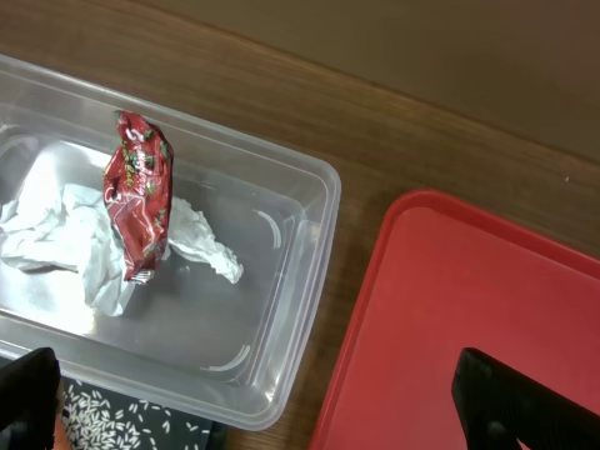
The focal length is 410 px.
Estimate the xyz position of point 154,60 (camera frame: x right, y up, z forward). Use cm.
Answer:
(-14.9, 16.8, 40.1)

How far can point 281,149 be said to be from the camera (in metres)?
0.29

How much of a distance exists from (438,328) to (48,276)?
1.146 feet

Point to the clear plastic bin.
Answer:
(300,300)

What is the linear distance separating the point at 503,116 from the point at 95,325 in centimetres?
44.8

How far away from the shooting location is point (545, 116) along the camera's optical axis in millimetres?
430

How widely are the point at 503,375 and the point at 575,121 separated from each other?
1.433ft

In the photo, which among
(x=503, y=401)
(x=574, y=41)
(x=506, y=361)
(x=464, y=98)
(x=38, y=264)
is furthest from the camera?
(x=464, y=98)

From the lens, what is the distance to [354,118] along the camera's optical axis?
0.43 meters

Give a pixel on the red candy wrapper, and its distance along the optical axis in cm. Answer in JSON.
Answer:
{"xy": [138, 194], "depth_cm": 30.2}

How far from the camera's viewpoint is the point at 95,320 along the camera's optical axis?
0.32 meters

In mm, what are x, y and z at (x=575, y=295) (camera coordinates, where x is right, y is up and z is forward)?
(272, -70, 428)

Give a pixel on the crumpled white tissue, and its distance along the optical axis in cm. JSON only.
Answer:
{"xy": [65, 238], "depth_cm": 31.3}

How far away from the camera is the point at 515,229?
41.9 cm

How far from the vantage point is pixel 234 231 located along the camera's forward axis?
366 mm

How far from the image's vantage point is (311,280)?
0.898 ft

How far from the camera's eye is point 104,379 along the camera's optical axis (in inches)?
8.91

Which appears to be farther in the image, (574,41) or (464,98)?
(464,98)

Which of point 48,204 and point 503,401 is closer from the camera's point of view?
point 503,401

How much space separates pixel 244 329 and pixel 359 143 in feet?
0.72
